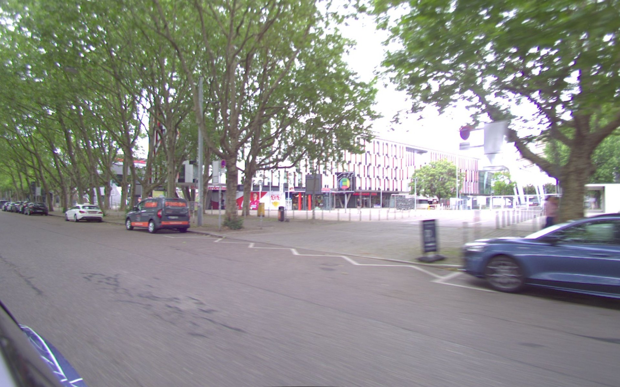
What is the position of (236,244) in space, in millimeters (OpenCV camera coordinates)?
(-2605, 1939, 12282)

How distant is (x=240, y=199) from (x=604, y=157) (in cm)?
6066

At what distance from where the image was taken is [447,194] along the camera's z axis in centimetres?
6992

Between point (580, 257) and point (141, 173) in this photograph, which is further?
point (141, 173)

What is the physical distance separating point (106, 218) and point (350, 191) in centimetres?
2680

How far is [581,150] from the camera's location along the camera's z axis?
13189mm

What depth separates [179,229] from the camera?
16.2m

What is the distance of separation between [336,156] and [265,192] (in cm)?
3131

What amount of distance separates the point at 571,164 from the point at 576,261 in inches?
431

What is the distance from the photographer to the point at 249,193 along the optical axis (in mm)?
27981

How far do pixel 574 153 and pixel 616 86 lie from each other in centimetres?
743

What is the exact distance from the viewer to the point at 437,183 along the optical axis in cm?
7080

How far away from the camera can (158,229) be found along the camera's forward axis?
15.7 metres

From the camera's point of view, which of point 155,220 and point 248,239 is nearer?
point 248,239

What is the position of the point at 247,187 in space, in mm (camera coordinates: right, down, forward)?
(-4979, -399, 27834)

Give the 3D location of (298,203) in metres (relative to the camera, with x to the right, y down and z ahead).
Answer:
(-1.11, 1.99, 57.68)

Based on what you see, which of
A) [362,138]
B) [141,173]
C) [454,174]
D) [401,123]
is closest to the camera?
[401,123]

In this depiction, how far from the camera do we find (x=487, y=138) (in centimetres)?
840

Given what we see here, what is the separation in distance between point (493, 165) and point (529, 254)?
334 cm

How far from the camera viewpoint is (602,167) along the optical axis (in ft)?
169

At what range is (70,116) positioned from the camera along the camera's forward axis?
34.9 meters

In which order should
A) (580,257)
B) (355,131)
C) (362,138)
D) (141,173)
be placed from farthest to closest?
(141,173)
(355,131)
(362,138)
(580,257)

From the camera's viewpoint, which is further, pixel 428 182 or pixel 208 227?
pixel 428 182
